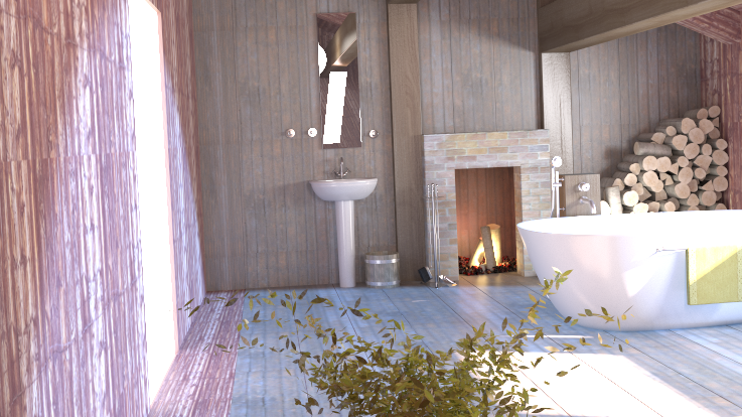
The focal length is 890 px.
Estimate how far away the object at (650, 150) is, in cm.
780.2
